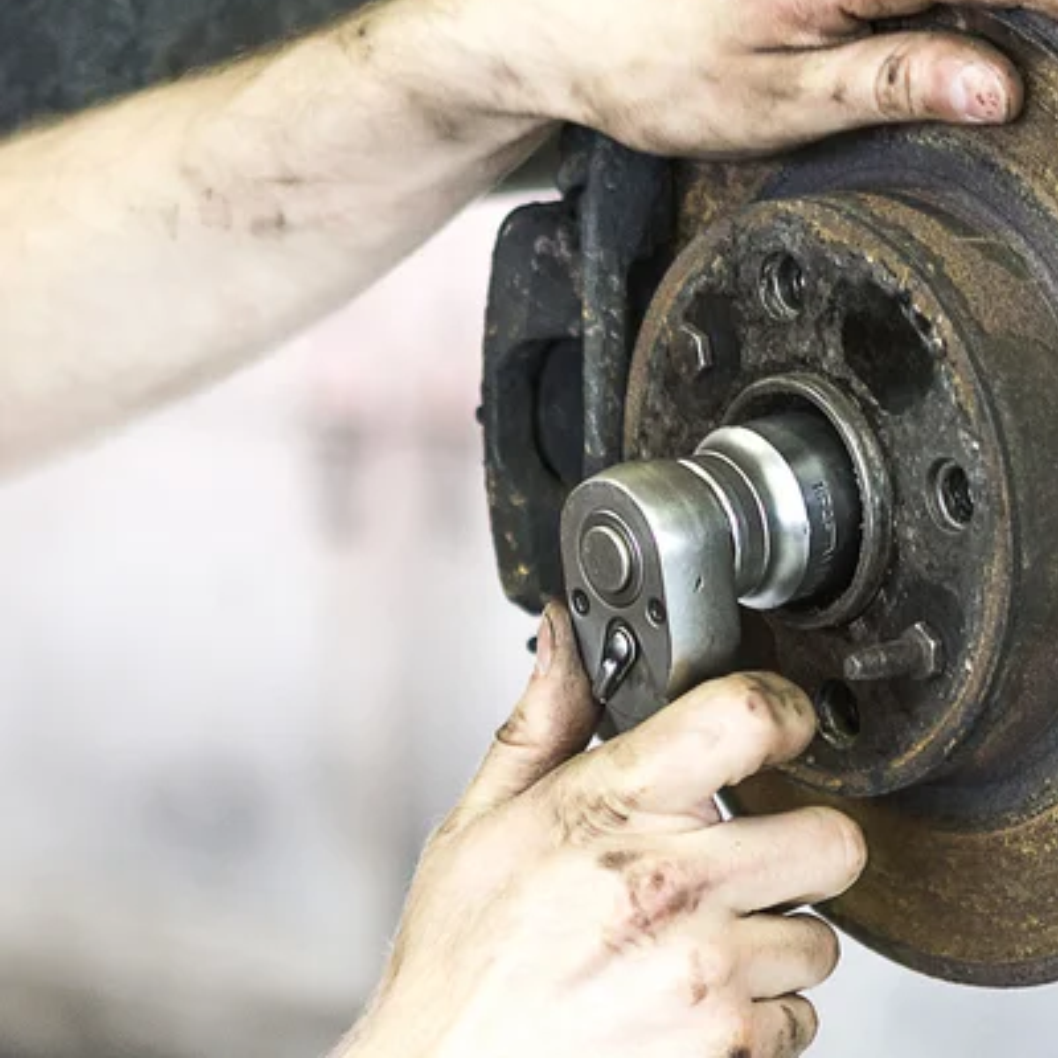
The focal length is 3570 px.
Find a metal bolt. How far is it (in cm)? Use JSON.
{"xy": [897, 657], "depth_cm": 94.6}
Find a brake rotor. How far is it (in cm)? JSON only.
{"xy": [1017, 506], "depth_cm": 91.5}
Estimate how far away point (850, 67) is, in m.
0.951
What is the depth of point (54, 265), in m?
1.260
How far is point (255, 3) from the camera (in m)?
1.382
